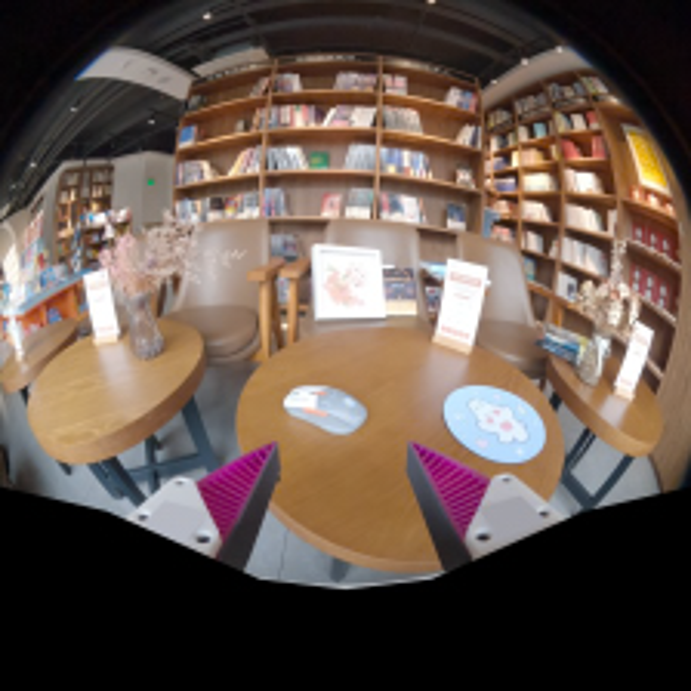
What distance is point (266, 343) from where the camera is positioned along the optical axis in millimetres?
1003

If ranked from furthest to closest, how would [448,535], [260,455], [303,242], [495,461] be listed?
[303,242]
[495,461]
[260,455]
[448,535]

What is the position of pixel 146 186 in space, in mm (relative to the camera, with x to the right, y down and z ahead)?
(-4399, -3482, 3842)

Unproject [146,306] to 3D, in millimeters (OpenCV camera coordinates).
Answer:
(-438, -82, 470)

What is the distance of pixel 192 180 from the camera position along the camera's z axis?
5.407 ft

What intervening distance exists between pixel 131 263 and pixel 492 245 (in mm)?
1480

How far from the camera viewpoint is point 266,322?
0.98 metres

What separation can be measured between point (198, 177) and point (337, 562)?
8.211ft

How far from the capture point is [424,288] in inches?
45.46

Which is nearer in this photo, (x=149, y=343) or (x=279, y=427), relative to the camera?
(x=279, y=427)

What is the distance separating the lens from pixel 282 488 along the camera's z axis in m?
0.28

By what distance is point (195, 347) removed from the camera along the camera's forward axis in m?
0.57

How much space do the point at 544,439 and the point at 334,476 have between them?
1.165 feet

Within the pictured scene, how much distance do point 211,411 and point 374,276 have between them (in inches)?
37.39

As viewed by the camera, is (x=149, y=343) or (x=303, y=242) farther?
(x=303, y=242)

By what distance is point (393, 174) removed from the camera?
1.67 meters

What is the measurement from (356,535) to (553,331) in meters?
0.85

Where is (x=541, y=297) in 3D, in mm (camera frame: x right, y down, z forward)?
(2218, -528, 2431)

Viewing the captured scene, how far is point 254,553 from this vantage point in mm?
566

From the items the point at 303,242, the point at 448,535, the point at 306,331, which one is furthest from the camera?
the point at 303,242

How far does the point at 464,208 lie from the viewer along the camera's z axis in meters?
1.88

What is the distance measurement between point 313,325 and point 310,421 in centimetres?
60.3
